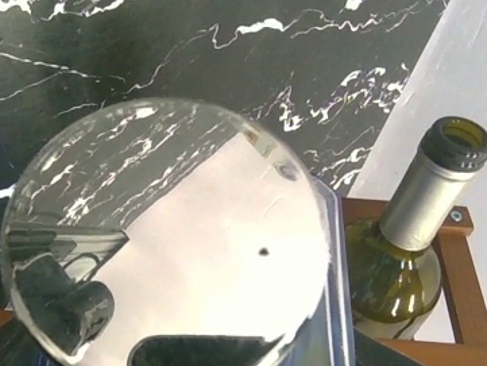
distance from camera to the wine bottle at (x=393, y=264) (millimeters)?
Maybe 291 mm.
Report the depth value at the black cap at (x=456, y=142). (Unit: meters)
Its depth is about 0.234 m.
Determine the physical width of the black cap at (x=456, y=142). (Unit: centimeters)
My estimate is 2.8 cm.
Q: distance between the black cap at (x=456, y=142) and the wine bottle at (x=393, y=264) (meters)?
0.081 m
